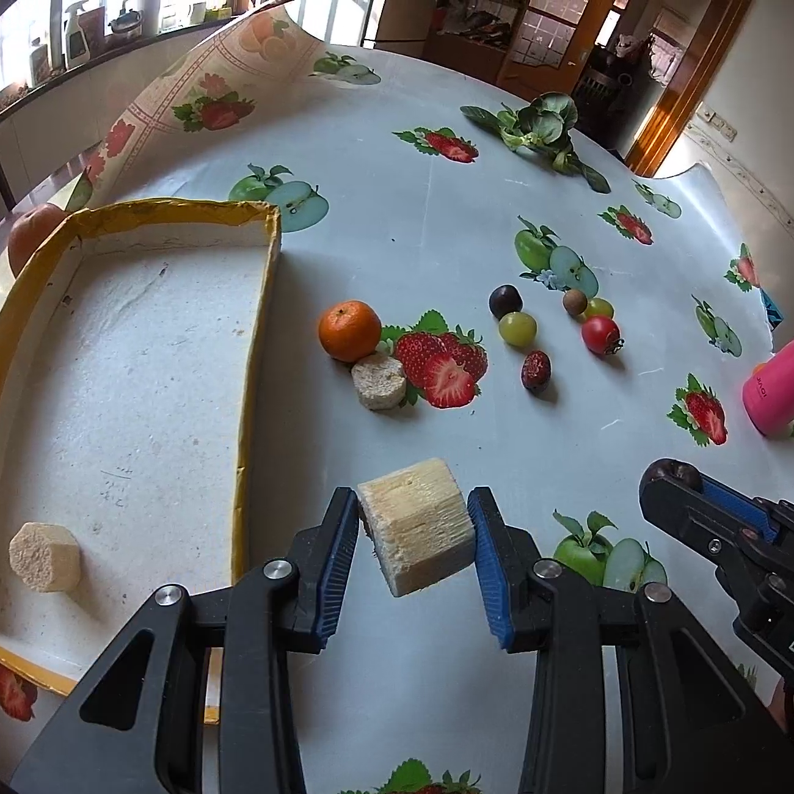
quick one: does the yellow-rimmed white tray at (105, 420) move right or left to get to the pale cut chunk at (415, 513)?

right

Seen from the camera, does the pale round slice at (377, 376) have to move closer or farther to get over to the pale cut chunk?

closer

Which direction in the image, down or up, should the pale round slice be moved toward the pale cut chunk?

down

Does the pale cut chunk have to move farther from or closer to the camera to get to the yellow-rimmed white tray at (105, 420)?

farther

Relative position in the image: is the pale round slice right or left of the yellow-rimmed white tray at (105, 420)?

right

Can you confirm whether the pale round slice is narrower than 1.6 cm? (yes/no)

no

